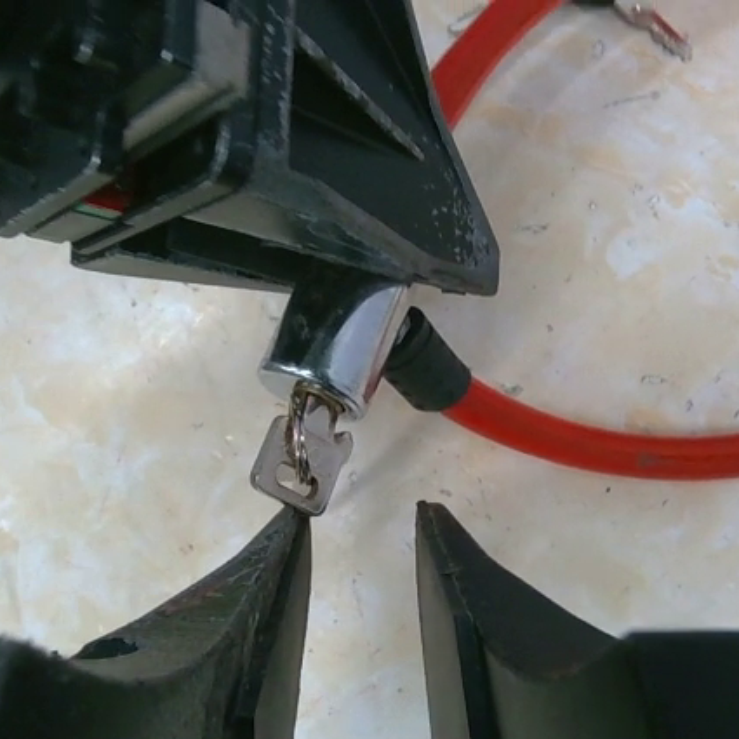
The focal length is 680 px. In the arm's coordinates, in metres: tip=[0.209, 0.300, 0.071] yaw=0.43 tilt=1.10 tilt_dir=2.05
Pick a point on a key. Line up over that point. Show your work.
Key: pixel (301, 470)
Where the gripper would land: (385, 533)
Error right in the image ≈ -0.011 m
Error up in the image ≈ 0.007 m
Image right, in the arm's axes = (cos(yaw), sin(yaw)) = (cos(0.43), sin(0.43)) = (0.909, 0.417)
Image up, in the arm's axes = (-sin(yaw), cos(yaw)) = (-0.417, 0.909)
Move = error right × image right + error up × image up = -0.011 × (0.909, 0.417) + 0.007 × (-0.417, 0.909) = (-0.013, 0.002) m
Goal = tip + move = (0.209, 0.300) + (-0.013, 0.002) = (0.196, 0.302) m
Distance to move = √((-0.013)² + 0.002²) = 0.013 m
Lined up already (within 0.02 m)? 0.013 < 0.02, so yes
